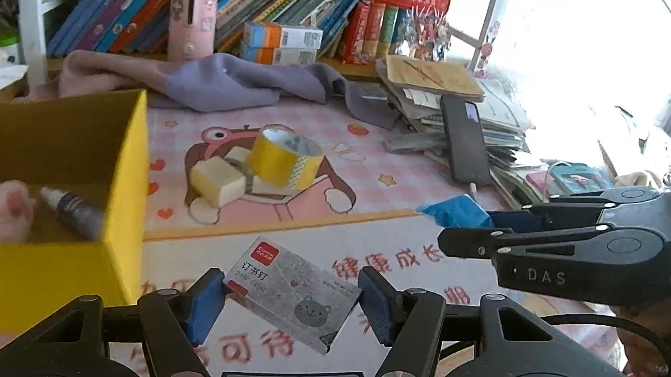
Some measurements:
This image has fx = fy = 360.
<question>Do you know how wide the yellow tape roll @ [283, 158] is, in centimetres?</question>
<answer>7.9 cm.</answer>
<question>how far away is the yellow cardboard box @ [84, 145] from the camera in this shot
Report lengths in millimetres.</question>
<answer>347 mm.</answer>
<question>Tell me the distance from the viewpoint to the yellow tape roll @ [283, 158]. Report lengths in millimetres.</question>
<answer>390 mm.</answer>
